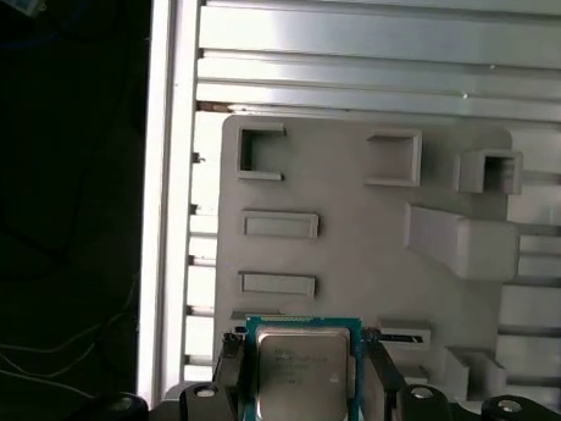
### Depth estimate for the spot at 42,162, please. Round it.
~1.21 metres

### Camera-wise, the grey fixture plate near 346,222 or the cpu near 300,374, which is closer?
the cpu

### I need to know: is the spot at 73,172 over 0.7 metres from the camera? Reply YES or NO.
YES

### How far is the spot at 66,317 from me, looking through this camera? Round it.
~1.24 metres

### Of the spot at 403,343 and the spot at 540,414, which lies nearer to the camera?
the spot at 540,414

### The spot at 327,314 or the spot at 25,278, which one's closer?
the spot at 327,314

